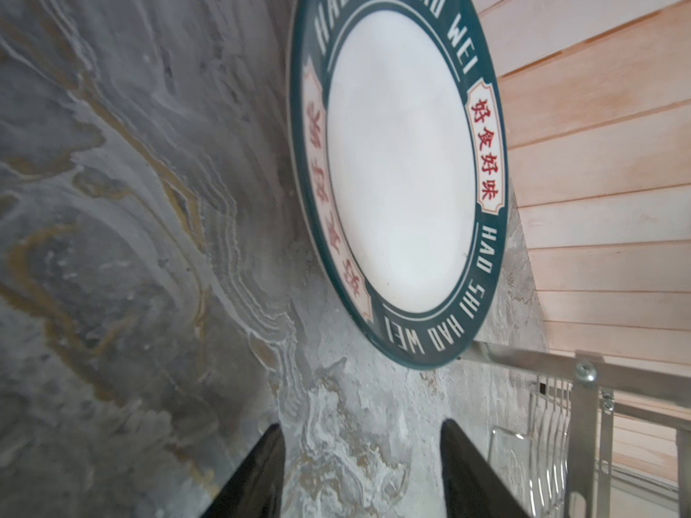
| the point at (688,179) depth estimate | 24 centimeters |
| camera-nearest of the point at (370,183) and the point at (541,89) | the point at (370,183) |
| Euclidean the point at (541,89)–the point at (97,248) | 31 centimeters |
| depth of the point at (642,123) | 23 centimeters |
